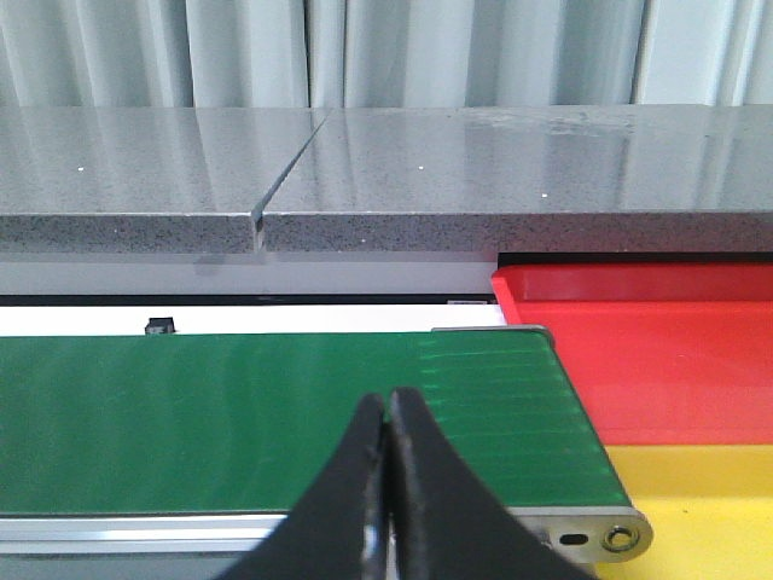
the red tray at (664,344) left/right of gripper ... right
fingertips to the yellow tray at (704,498) ... 17 centimetres right / 16 centimetres down / 16 centimetres forward
the red tray at (664,344) ahead of fingertips along the approach axis ... 33 centimetres
